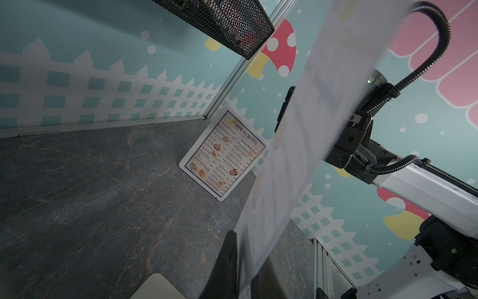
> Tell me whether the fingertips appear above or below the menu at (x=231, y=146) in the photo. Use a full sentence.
The fingertips appear below the menu at (x=231, y=146) in the photo.
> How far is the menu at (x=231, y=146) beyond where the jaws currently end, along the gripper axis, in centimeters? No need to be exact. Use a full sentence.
Along where the gripper points, the separation between its tips and the menu at (x=231, y=146) is 35 centimeters.
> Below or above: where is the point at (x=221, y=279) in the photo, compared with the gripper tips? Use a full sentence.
The point at (x=221, y=279) appears below the gripper tips in the photo.
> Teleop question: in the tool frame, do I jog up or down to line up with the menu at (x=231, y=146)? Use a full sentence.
In gripper coordinates, the vertical direction toward the menu at (x=231, y=146) is down.
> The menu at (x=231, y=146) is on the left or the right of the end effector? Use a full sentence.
The menu at (x=231, y=146) lies to the gripper's left.
